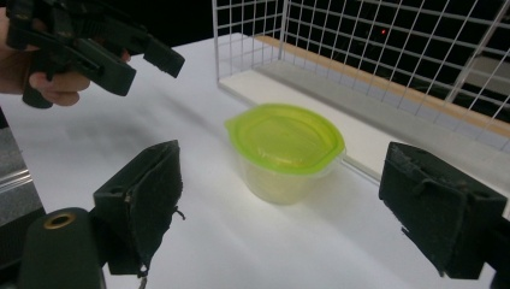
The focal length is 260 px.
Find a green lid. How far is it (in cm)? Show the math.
Pixel: (289, 141)
Endpoints: (227, 127), (343, 150)
Apparent size = sqrt((343 - 227)**2 + (150 - 127)**2) = 118 px
True size ~ 10.9 cm
Distance = focal length * true size / apparent size = 260 * 10.9 / 118 = 24.0 cm
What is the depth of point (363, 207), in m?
0.263
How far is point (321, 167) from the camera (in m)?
0.212
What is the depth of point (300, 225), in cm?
24.2
